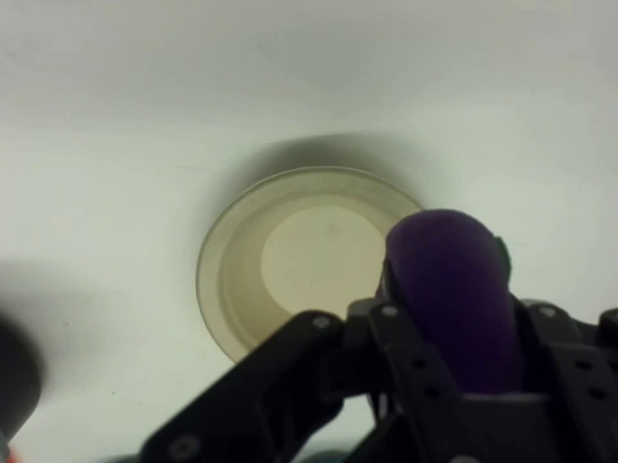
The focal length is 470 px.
In this image, the depth of the bowl at <320, 258> is roughly 12.6 inches.
The distance from the camera to the surface at <177, 90> is 11.1 inches.
In this image, the depth of the surface at <147, 404> is roughly 14.8 inches.
The camera's distance to the surface at <592, 50> comes out to 10.4 inches.
Measured in 3D, the distance from the bowl at <320, 258> to the surface at <377, 259> is 1.5 inches.
The surface at <204, 258> lies at roughly 11.4 inches from the camera.
From where the picture was taken, the surface at <233, 90> is about 11.1 inches away.
The photo places the surface at <232, 346> at a depth of 12.3 inches.
